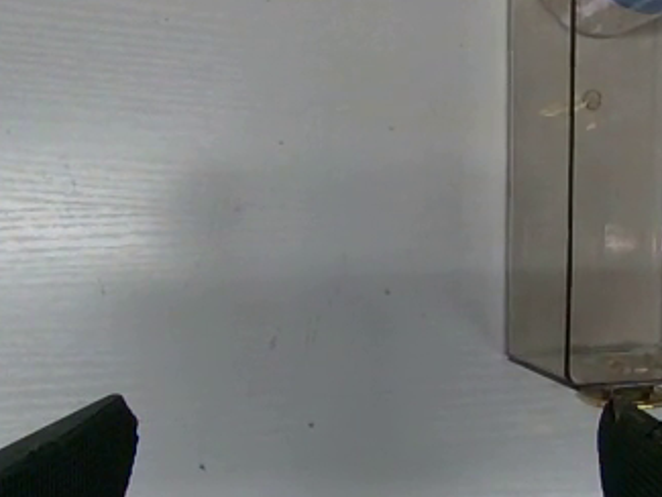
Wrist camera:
the depth at point column 247, row 84? Tell me briefly.
Answer: 31.7 centimetres.
Give the depth of point column 512, row 53 relative to the camera. Tell me briefly.
Answer: 33.4 centimetres or so.
In this photo, does point column 304, row 229 lie less than 10 centimetres from the point the shot was taken from?
Answer: no
Camera-to-point column 390, row 410 range? Tell me briefly.
Answer: Somewhere near 32.9 centimetres.
How far is point column 589, row 139 from where the picture was taken? Answer in a sentence.
Answer: Point column 589, row 139 sits about 34.0 centimetres away.
Using depth, how far is point column 204, row 182 from point column 512, row 53? Tell me briefly.
Answer: About 13.6 centimetres apart.
